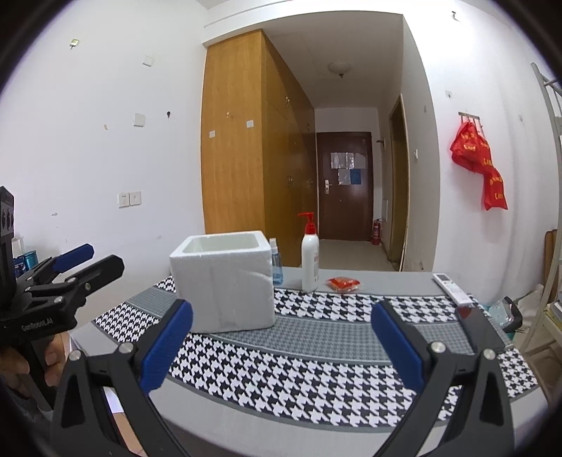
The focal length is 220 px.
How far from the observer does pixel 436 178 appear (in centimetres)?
115.0

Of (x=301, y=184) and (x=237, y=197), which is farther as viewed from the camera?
(x=301, y=184)

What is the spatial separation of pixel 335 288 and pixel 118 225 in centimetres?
123.5

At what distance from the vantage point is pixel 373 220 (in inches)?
148.08

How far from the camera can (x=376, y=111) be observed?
3.24 m

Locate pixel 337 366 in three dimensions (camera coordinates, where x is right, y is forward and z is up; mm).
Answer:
(86, 284, -198)

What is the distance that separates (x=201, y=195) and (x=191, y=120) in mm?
684

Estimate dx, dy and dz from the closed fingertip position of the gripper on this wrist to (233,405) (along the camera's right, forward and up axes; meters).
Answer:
(-0.065, 0.088, -0.184)

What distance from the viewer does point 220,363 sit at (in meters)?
0.30

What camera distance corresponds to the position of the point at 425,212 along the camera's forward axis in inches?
55.65

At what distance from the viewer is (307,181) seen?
314.5cm

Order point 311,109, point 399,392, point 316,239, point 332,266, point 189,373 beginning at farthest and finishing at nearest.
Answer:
1. point 311,109
2. point 332,266
3. point 316,239
4. point 189,373
5. point 399,392

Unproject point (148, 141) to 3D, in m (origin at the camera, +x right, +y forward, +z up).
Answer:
(-0.904, 1.148, 0.666)

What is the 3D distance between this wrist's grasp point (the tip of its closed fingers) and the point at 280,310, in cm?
35.6

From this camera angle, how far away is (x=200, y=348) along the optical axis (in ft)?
1.08

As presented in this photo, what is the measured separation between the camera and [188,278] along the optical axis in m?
0.34

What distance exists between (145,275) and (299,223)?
1.93m

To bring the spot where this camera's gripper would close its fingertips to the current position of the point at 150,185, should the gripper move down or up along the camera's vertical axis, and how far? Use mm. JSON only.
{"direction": "up", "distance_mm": 403}

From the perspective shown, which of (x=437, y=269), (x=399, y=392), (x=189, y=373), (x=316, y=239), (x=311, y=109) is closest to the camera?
(x=399, y=392)

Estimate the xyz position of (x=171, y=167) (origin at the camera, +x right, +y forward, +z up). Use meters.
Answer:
(-0.822, 1.400, 0.539)

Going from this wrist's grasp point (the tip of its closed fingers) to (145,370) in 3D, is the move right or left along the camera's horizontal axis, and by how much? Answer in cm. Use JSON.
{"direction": "left", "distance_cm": 5.2}

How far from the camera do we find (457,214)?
108.3cm

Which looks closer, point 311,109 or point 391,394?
point 391,394

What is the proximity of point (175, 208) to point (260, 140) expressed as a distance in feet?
2.71

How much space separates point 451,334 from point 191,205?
179.9 cm

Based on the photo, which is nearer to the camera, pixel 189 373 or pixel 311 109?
pixel 189 373

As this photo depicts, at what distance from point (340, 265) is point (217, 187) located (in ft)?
6.10
